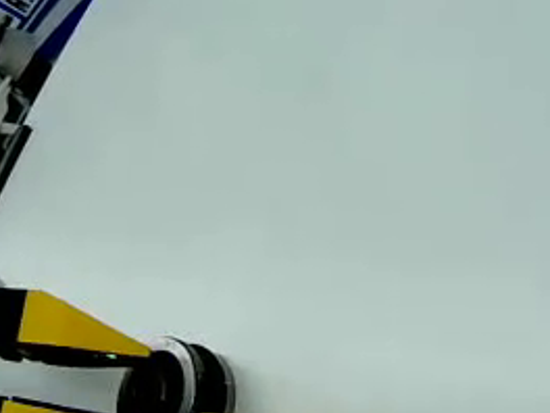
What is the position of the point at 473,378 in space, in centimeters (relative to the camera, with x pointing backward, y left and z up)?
(-9.5, -5.1, -4.0)

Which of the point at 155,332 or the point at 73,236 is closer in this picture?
the point at 155,332

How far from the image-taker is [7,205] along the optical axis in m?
0.495

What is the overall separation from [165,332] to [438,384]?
0.383ft

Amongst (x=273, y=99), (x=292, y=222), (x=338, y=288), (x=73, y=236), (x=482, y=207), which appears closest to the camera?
(x=482, y=207)

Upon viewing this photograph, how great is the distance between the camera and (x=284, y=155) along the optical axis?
0.181 m

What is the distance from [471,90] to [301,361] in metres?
0.101

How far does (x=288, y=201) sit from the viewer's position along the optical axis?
0.167 m

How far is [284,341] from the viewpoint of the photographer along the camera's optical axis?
0.451 feet

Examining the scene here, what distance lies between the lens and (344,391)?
116 mm

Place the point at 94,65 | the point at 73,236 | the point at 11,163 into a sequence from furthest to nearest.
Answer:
the point at 11,163
the point at 94,65
the point at 73,236

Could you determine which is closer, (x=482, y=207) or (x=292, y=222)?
(x=482, y=207)

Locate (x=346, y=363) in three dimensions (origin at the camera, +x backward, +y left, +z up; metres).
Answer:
(-0.120, -0.022, -0.044)

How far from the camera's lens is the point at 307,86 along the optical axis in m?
0.191

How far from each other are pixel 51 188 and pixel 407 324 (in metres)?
0.371

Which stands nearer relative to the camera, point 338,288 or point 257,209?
point 338,288

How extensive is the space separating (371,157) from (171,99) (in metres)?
0.175

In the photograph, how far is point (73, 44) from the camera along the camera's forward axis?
696 millimetres

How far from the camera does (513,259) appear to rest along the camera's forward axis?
0.335ft

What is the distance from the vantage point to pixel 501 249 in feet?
0.346

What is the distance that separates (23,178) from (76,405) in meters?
0.395

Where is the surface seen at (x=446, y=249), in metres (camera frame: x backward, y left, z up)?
(-0.117, -0.049, -0.011)

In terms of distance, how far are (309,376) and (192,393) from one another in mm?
35
